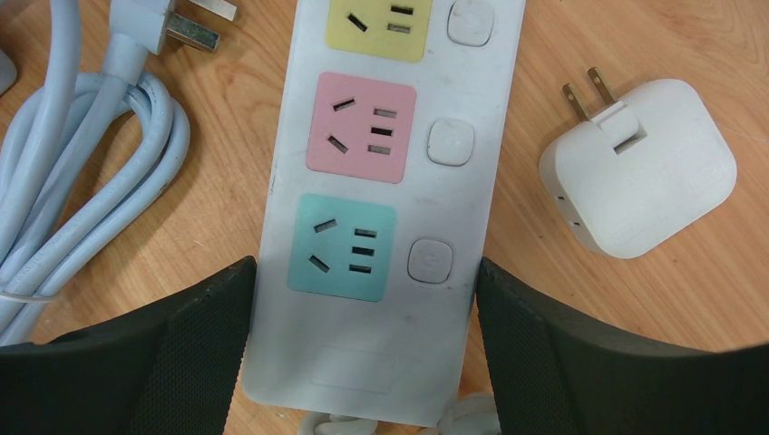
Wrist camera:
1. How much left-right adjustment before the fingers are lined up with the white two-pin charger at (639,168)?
10.7cm right
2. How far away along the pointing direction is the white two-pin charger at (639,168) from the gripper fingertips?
3.1cm
